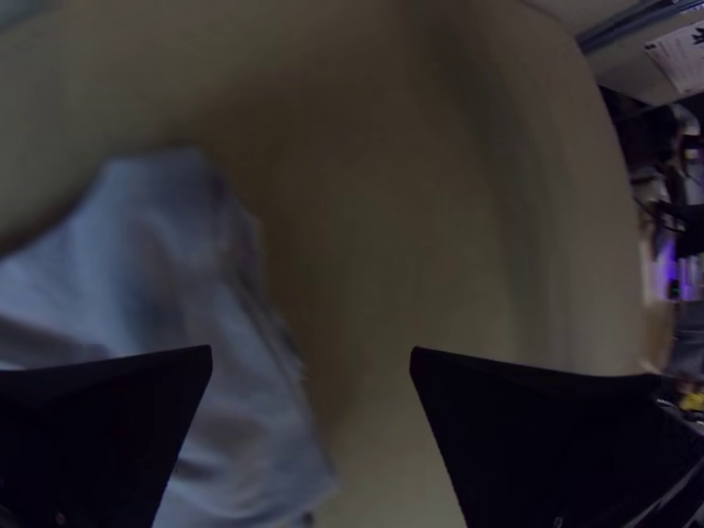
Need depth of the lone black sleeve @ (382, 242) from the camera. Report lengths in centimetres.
I can't see the lone black sleeve here.

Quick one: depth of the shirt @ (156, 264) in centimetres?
Approx. 17.3 cm

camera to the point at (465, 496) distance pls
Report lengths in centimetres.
Approx. 7.1 cm

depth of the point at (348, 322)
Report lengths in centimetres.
Approx. 23.1 cm

